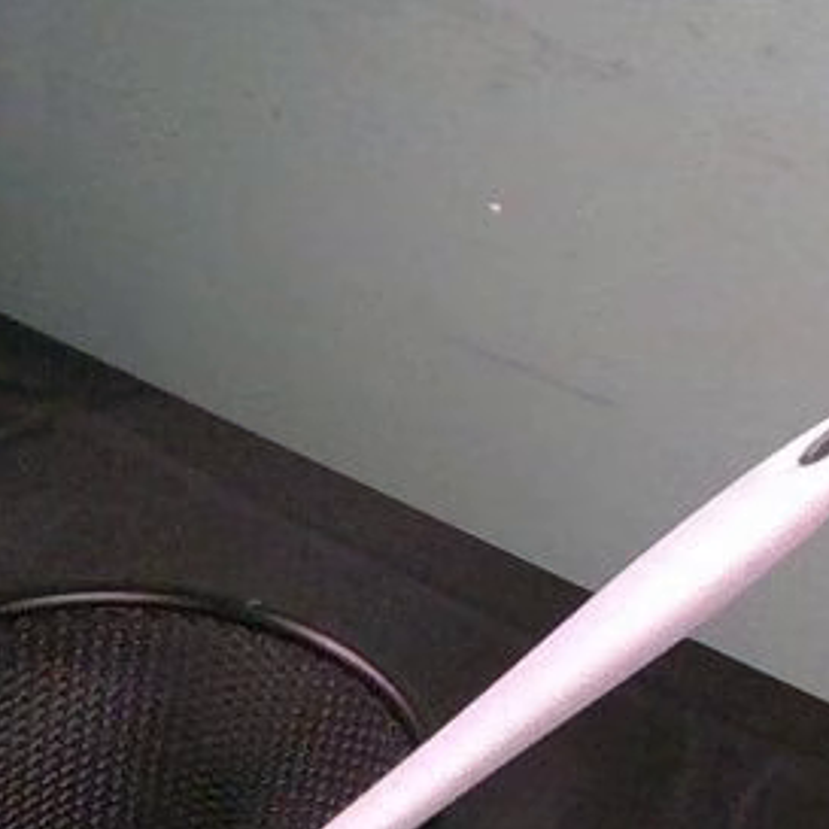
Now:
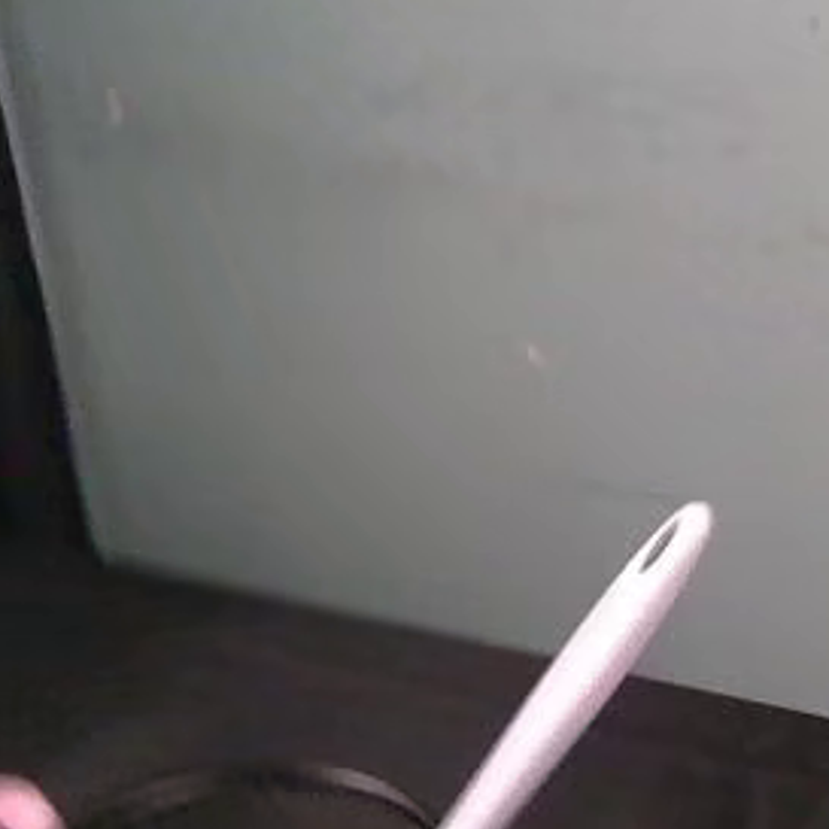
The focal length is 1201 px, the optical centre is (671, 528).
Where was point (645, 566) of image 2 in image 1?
[806, 459]
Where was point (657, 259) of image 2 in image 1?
[659, 143]
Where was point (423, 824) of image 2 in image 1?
[396, 708]
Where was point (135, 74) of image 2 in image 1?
out of view
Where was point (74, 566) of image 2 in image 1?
out of view
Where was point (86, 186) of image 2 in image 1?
out of view
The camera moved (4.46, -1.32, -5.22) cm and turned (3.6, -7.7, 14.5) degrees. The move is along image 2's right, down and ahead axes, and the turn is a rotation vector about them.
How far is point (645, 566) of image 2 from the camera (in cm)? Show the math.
Same point in image 1: (806, 459)
Lens distortion: small
Without the rotation = (806, 459) rotated by (-3.6, 7.7, -14.5) degrees = (958, 480)
Disparity in x = 958 - 645 = 313 px
Pixels from centre = 958 - 671 = 287 px
Depth = (focal length * move right - pixels from centre * move ahead) / disparity = (1201 * 4.46 - 287 * (-5.22)) / 313 = (5356.46 - (-1498.14)) / 313 = 6854.6 / 313 = 21.9 cm
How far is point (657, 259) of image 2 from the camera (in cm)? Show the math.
Same point in image 1: (659, 143)
Lens distortion: small
Without the rotation = (659, 143) rotated by (-3.6, 7.7, -14.5) degrees = (733, 218)
Disparity in x = 733 - 657 = 76 px
Pixels from centre = 733 - 671 = 62 px
Depth = (focal length * move right - pixels from centre * move ahead) / disparity = (1201 * 4.46 - 62 * (-5.22)) / 76 = (5356.46 - (-323.64)) / 76 = 5680.1 / 76 = 74.7 cm
